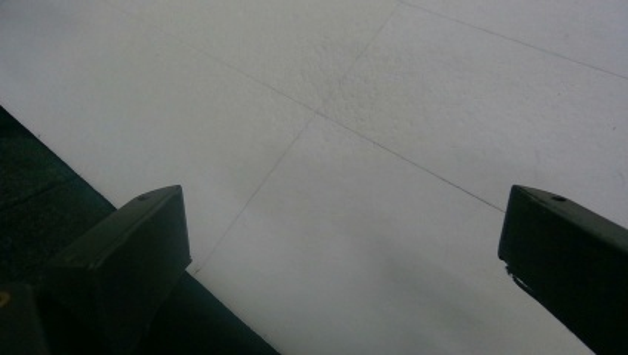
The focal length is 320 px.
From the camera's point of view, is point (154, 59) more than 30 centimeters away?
no
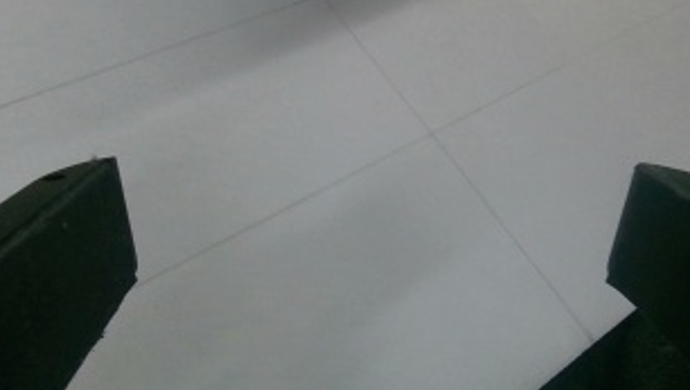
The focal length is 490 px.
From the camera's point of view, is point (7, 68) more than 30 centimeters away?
no
